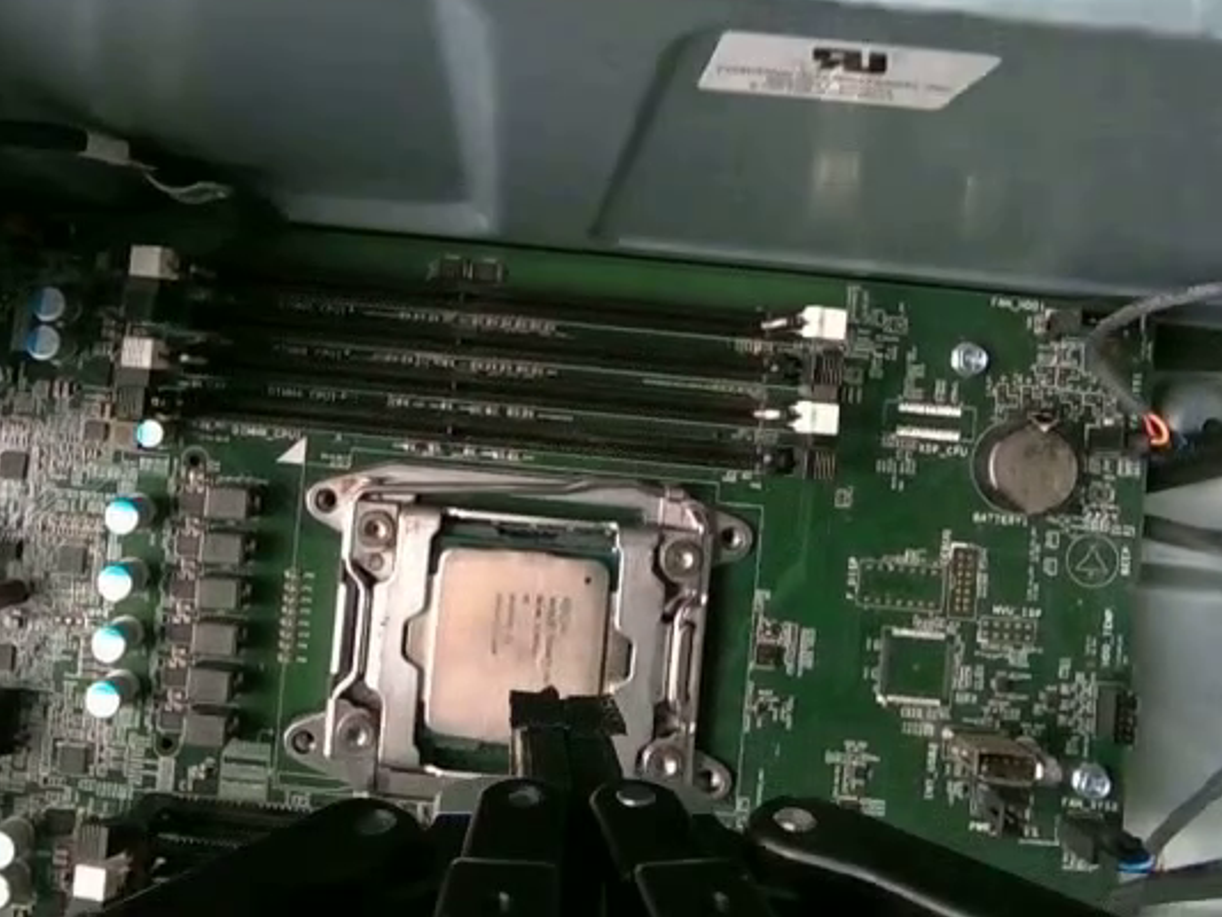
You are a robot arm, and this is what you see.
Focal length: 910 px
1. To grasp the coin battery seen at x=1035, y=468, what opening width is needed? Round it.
approx. 1 in
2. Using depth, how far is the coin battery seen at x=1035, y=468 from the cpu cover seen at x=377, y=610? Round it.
approx. 6 in
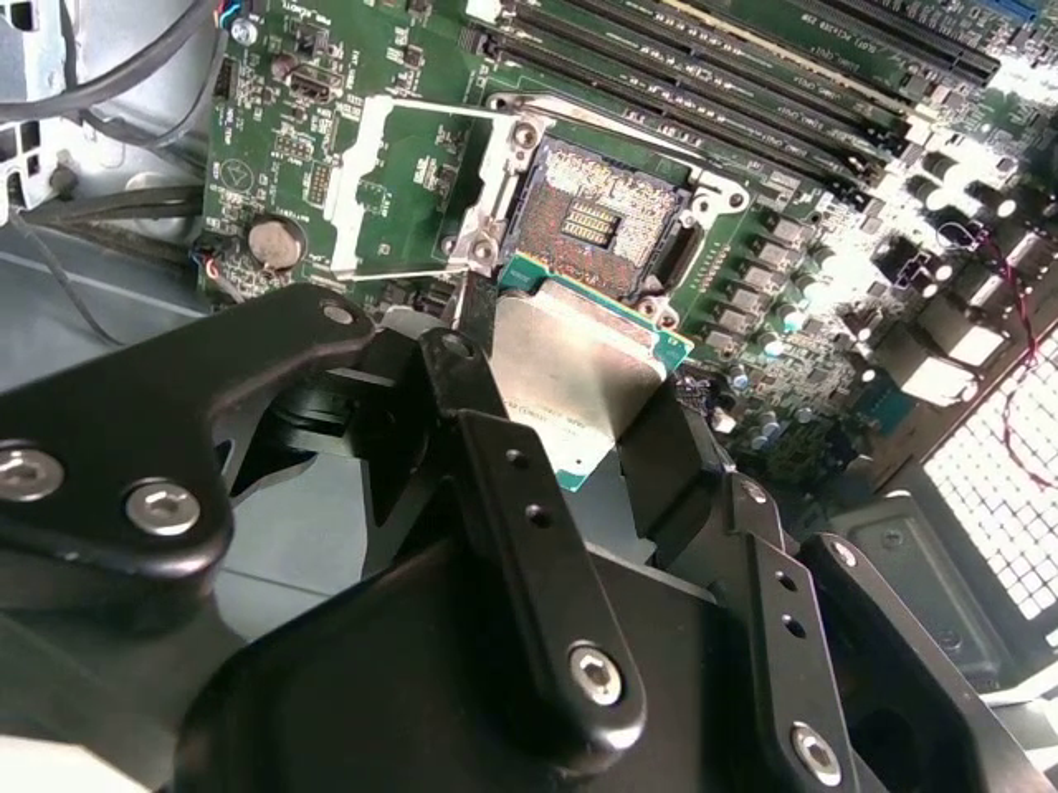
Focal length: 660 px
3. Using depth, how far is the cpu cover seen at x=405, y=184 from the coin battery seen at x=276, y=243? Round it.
approx. 2 in
